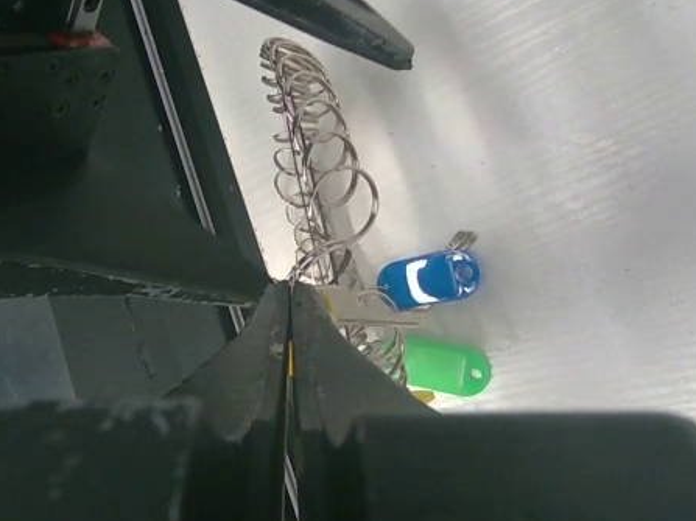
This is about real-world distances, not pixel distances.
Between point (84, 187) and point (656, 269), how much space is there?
0.21m

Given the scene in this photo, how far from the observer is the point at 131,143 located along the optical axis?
0.35 metres

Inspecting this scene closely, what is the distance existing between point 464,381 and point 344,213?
0.10m

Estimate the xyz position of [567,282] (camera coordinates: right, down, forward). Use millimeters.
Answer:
(90, 9, 258)

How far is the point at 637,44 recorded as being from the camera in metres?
0.24

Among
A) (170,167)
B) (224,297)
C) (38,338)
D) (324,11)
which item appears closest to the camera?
(324,11)

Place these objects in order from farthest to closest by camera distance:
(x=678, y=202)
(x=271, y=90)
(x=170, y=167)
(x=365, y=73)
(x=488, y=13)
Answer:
(x=170, y=167) > (x=271, y=90) > (x=365, y=73) > (x=488, y=13) > (x=678, y=202)

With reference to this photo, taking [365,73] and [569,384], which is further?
[365,73]

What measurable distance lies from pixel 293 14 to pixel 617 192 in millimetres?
173

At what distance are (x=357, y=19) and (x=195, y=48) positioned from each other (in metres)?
0.23

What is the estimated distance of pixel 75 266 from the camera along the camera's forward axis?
0.15m

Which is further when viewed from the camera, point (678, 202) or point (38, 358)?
point (38, 358)

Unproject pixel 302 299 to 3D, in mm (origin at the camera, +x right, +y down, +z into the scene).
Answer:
(-10, 8, 133)

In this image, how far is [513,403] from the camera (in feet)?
0.89

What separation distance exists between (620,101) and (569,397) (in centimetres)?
12.1

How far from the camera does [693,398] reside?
0.24 m

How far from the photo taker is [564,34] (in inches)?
9.85

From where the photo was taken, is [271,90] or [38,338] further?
[38,338]

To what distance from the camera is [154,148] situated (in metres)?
0.34

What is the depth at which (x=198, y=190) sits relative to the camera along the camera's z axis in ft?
1.09

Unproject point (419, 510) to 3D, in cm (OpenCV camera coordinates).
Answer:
(0.3, 1.2, 3.1)

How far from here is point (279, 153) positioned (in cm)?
30.6

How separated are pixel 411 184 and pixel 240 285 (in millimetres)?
129
